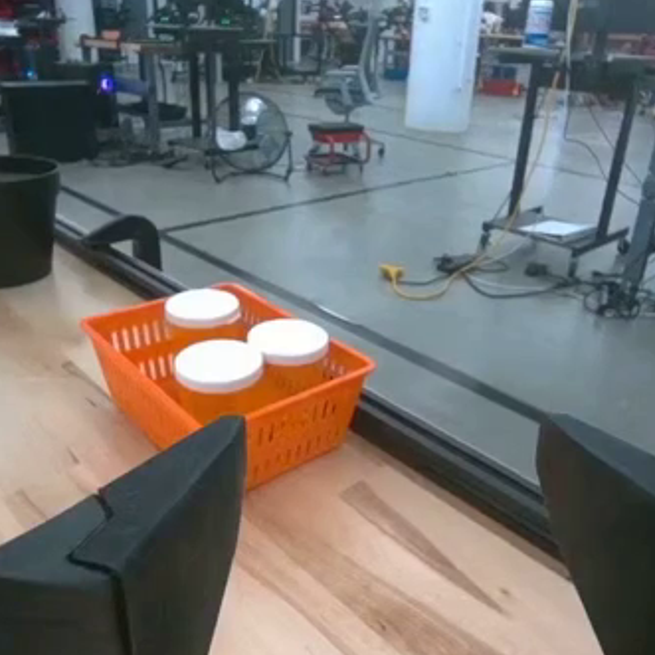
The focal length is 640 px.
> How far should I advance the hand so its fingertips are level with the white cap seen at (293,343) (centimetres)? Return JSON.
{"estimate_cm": 23.5}
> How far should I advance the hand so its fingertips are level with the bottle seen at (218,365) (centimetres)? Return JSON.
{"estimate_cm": 20.7}
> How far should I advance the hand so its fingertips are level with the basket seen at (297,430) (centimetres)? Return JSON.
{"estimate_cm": 20.5}
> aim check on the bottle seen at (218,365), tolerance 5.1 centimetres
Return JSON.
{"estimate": false}
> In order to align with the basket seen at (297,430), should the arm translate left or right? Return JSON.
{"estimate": "left"}
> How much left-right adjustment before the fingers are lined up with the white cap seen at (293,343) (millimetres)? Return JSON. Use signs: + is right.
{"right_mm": -33}
